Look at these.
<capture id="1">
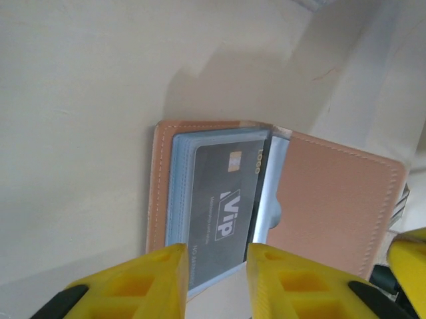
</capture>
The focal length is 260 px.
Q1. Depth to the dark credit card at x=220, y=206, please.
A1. 142 millimetres.

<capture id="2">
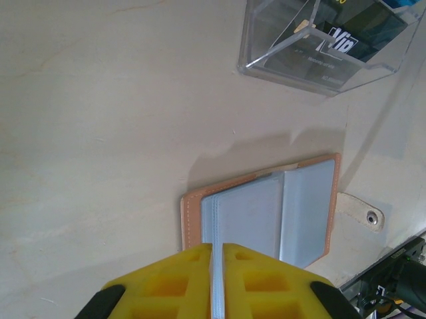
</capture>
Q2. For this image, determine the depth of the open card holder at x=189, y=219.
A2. 154 millimetres.

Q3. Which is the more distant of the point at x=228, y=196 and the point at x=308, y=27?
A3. The point at x=228, y=196.

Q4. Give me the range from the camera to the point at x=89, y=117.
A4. 117 millimetres.

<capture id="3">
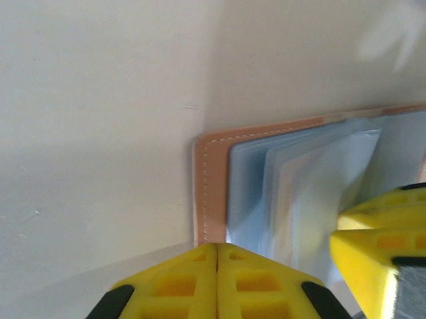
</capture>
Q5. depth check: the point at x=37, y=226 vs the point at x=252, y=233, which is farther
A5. The point at x=252, y=233.

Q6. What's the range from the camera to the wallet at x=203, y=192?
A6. 90 millimetres.

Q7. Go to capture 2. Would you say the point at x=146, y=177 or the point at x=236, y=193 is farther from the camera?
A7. The point at x=236, y=193.

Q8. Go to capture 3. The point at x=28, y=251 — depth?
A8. 72 millimetres.

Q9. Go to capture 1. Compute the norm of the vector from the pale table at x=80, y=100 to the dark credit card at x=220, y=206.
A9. 84 millimetres.

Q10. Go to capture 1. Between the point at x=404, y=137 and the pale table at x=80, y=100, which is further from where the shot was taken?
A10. The point at x=404, y=137.

